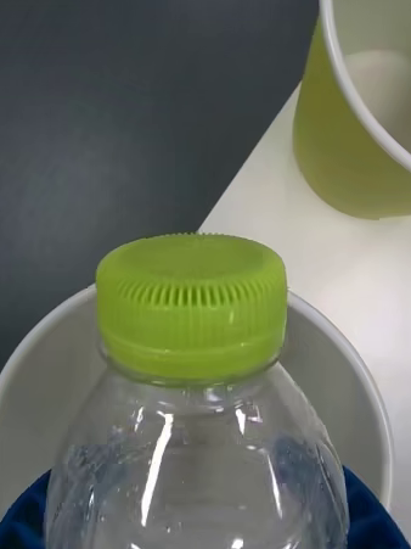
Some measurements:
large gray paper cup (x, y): (46, 405)
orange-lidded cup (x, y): not in view
